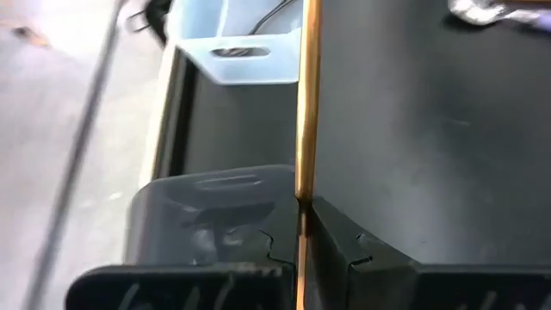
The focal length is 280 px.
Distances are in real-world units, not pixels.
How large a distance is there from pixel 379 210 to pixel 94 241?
1.337 metres

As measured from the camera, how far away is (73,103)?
4.885 ft

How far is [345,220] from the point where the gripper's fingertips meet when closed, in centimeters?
3.0

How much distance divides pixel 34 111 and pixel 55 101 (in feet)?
0.433

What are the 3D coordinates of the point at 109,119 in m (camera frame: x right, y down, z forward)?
(-0.852, -0.194, 1.401)

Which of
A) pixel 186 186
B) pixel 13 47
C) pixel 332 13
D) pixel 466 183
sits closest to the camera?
pixel 186 186

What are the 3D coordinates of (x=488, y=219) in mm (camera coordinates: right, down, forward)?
(171, 50, 224)

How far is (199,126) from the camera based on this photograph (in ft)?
1.008

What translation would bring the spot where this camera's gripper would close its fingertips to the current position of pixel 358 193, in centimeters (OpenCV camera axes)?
(6.3, 1.3, 14.2)

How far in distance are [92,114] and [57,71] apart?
0.454 metres

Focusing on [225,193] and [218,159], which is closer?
[225,193]

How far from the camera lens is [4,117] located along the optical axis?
61.17 inches

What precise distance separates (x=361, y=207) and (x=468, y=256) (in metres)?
0.089

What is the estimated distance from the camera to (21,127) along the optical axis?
1504mm

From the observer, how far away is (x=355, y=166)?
26.0 cm

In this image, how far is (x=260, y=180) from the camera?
0.672ft

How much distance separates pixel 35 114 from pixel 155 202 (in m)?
1.828

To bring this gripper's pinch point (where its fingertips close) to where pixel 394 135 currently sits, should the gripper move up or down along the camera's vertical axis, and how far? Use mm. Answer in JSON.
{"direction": "up", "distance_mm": 40}

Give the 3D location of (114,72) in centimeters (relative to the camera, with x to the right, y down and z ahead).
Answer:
(-89.0, -46.0, 150.1)

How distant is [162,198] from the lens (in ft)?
0.676

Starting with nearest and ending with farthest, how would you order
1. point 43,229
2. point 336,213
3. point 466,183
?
1. point 336,213
2. point 466,183
3. point 43,229

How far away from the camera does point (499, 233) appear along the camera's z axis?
219 millimetres

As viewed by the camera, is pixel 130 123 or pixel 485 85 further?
pixel 130 123

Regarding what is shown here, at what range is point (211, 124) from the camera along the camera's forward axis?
0.305 m

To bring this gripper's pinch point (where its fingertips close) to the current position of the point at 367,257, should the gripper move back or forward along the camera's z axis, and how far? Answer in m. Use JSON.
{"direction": "back", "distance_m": 0.049}

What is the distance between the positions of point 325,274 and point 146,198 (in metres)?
0.166

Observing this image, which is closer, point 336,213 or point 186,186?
point 336,213
